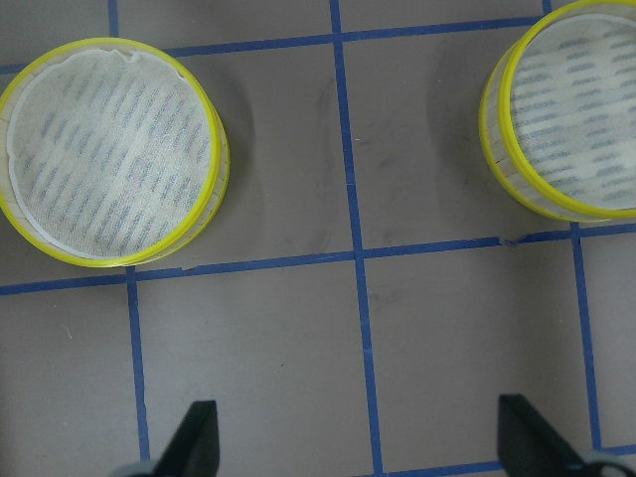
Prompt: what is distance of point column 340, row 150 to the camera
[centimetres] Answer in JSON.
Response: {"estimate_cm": 49.7}

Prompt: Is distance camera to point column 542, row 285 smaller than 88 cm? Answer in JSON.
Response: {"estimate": true}

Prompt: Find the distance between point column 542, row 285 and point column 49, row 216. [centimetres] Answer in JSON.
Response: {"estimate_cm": 51.6}

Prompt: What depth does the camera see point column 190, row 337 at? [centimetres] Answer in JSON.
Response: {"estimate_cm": 48.9}

